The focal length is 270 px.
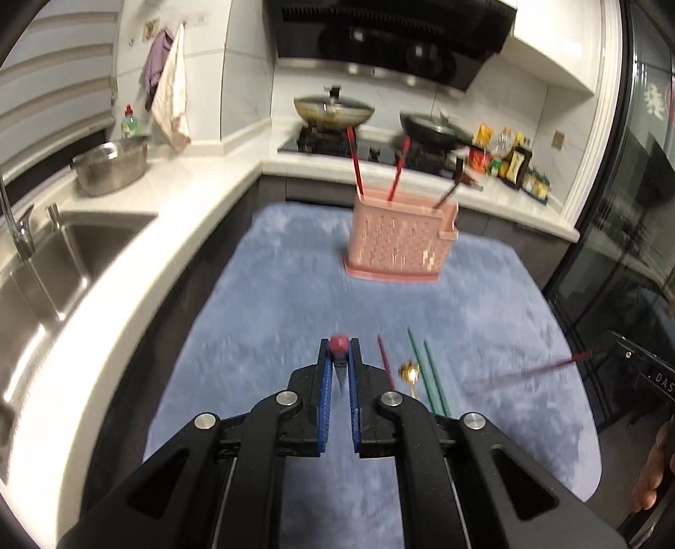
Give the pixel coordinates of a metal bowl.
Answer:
(111, 166)

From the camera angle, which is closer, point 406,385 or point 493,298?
point 406,385

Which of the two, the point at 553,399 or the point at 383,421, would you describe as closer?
the point at 383,421

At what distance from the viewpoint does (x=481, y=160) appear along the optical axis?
1.058 meters

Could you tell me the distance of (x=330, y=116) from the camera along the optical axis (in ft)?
2.684

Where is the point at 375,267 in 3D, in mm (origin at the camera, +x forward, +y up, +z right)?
(465, 13, 67)

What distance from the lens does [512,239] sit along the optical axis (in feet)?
2.889

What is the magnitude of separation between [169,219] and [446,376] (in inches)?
21.56

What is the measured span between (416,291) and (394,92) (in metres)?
1.086

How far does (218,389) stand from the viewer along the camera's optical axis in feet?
0.930

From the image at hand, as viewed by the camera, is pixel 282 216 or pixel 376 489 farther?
pixel 282 216

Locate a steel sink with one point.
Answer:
[43, 273]

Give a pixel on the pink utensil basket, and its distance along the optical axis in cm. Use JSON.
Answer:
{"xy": [399, 240], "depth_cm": 42.6}

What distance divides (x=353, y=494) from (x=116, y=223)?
2.030 feet

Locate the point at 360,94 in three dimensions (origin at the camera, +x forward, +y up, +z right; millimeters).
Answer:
(1069, 862, 110)

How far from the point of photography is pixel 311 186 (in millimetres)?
804

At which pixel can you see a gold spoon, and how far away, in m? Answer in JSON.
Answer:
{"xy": [409, 375], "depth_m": 0.325}

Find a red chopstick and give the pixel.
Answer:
(339,342)

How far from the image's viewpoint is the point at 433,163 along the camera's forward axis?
0.973m

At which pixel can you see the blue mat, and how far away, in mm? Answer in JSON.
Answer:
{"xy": [274, 308], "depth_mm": 396}

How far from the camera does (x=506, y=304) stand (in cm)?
47.2

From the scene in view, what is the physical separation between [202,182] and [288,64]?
2.706 feet

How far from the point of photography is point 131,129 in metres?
0.601
